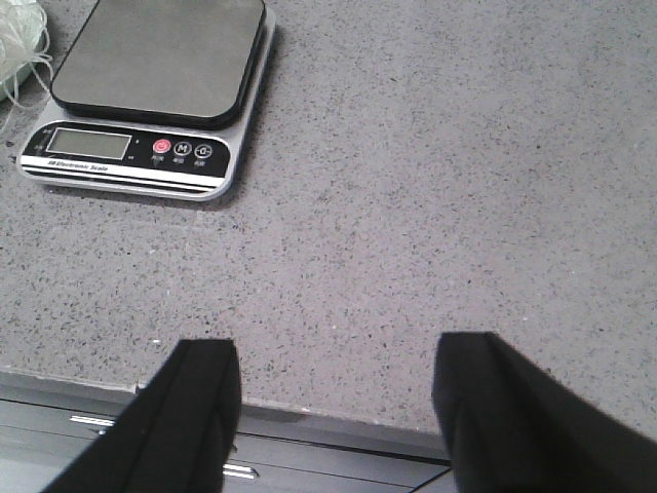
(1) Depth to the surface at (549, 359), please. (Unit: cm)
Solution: 29.9 cm
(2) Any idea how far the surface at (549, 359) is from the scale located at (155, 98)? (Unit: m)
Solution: 0.309 m
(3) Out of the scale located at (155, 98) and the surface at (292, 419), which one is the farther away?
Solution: the scale located at (155, 98)
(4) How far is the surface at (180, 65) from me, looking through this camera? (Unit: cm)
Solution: 37.5 cm
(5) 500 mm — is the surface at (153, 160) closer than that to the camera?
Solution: yes
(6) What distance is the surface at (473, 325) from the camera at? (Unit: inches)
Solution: 12.2 in
